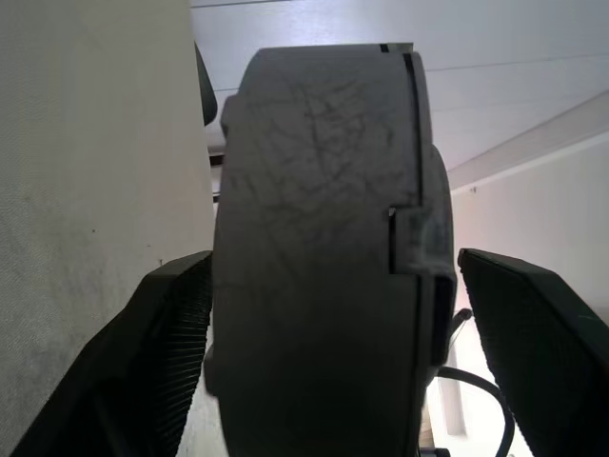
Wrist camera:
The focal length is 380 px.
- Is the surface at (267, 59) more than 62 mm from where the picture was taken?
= yes
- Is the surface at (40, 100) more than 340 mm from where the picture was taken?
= no
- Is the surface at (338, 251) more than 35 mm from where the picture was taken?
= yes
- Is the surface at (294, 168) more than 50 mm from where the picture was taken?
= yes
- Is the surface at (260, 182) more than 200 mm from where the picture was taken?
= no
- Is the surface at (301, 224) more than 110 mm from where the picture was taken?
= no
